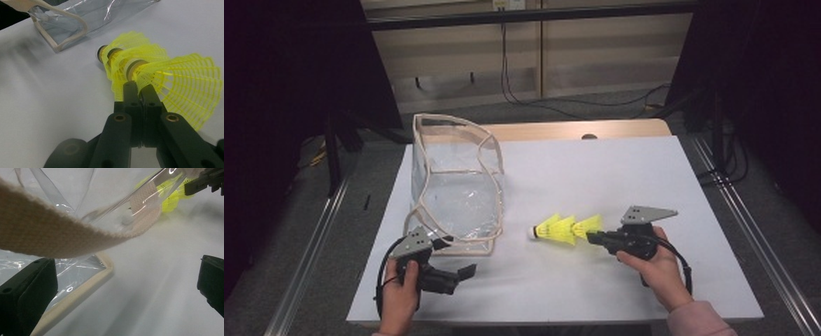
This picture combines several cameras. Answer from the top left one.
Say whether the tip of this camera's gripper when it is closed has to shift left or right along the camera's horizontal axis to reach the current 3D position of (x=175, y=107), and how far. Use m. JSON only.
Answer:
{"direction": "right", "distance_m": 0.042}

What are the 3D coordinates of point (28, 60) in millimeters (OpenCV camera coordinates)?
(-152, -43, 290)

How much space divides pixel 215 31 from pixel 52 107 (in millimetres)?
244

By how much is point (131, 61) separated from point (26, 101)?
16.4 cm

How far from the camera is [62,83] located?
22.0 cm

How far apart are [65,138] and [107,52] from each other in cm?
10.6

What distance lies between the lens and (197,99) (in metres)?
0.129

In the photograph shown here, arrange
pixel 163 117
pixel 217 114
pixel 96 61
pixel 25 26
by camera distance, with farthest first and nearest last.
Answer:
pixel 25 26
pixel 96 61
pixel 217 114
pixel 163 117

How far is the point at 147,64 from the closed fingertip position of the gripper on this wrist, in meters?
0.025

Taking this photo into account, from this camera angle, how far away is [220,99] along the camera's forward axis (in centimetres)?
13.3

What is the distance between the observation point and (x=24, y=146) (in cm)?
16.9

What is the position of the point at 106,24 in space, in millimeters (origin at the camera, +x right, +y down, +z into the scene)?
(-10, -119, 303)

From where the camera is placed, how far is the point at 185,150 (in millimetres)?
48

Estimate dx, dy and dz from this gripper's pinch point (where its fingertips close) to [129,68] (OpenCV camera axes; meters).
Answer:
(-0.002, -0.020, 0.019)

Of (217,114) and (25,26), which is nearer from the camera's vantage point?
(217,114)

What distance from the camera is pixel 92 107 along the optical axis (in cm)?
17.6

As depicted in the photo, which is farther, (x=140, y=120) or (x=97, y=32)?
(x=97, y=32)

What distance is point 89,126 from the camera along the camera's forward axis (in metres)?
0.161

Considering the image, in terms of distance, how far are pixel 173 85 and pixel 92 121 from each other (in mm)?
91

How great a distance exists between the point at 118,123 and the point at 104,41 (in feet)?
0.717

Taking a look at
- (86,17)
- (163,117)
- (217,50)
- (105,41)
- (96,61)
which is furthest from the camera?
(86,17)

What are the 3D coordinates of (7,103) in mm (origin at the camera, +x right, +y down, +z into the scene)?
(-147, 28, 225)

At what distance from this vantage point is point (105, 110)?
16.7cm

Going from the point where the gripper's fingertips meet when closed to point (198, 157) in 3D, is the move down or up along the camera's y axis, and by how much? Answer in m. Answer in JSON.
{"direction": "down", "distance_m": 0.017}

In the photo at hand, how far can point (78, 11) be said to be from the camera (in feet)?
1.300

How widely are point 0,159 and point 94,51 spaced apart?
18.0 cm

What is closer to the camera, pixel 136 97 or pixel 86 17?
pixel 136 97
